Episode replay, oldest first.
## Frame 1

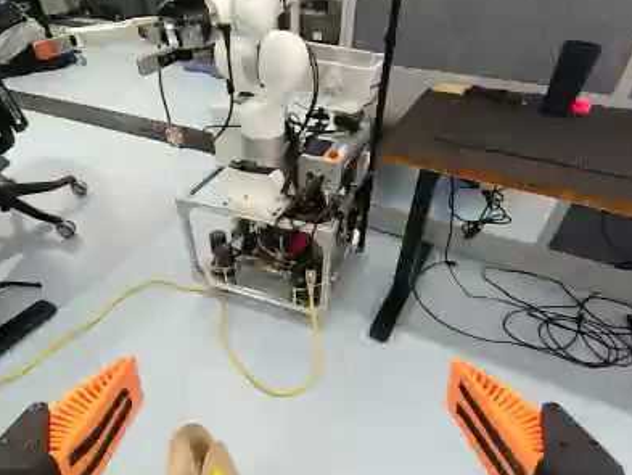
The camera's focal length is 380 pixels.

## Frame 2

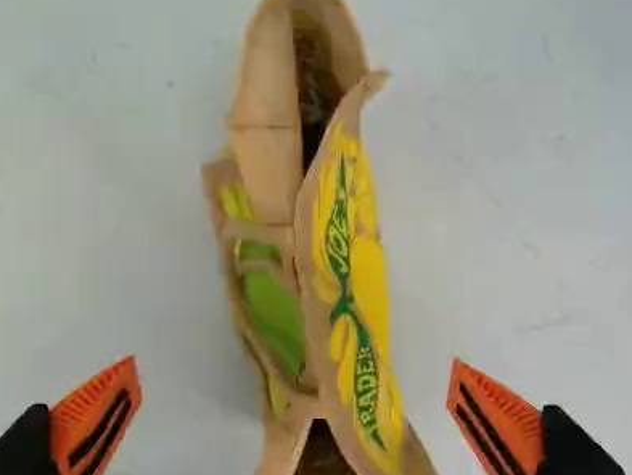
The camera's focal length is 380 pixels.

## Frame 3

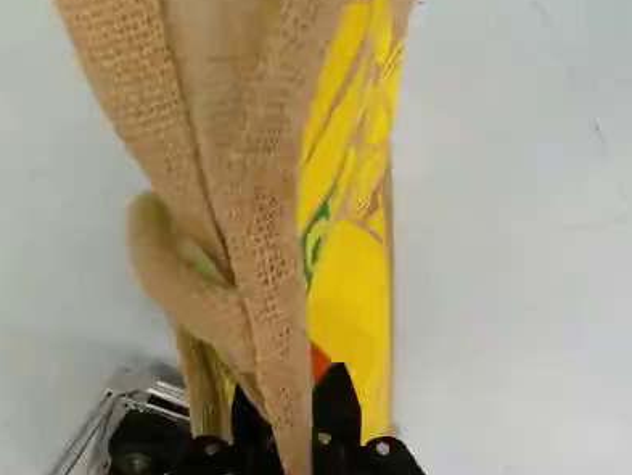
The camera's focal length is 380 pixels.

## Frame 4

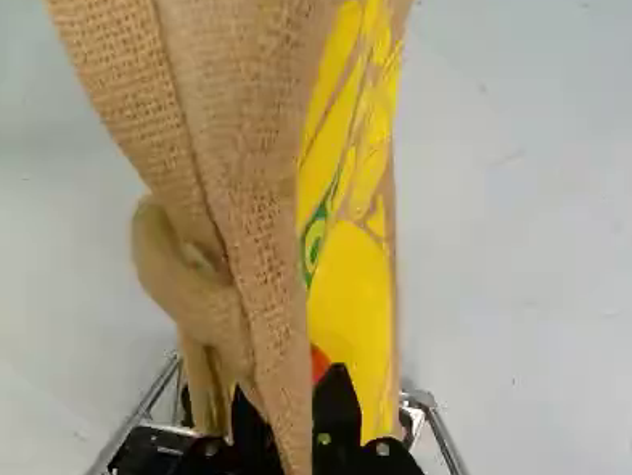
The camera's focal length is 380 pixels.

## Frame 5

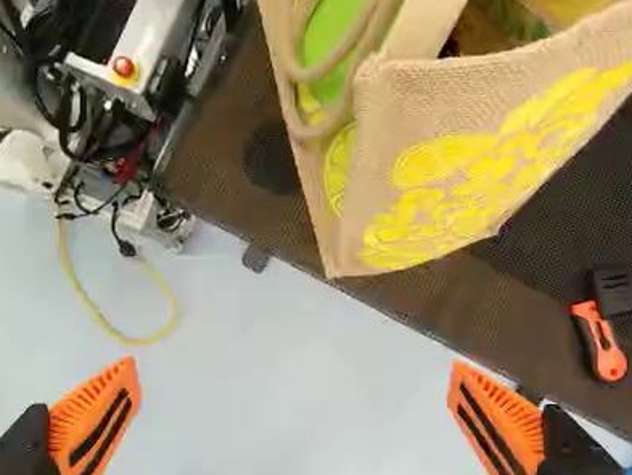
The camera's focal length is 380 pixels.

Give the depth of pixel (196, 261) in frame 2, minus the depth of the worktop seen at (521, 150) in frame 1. -0.36 m.
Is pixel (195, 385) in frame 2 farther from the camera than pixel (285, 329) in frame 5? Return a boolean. False
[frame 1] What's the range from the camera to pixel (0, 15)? 3.65 m.
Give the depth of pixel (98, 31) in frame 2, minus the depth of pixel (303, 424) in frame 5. -0.50 m.
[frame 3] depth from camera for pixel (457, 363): 0.64 m.
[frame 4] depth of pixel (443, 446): 0.67 m.
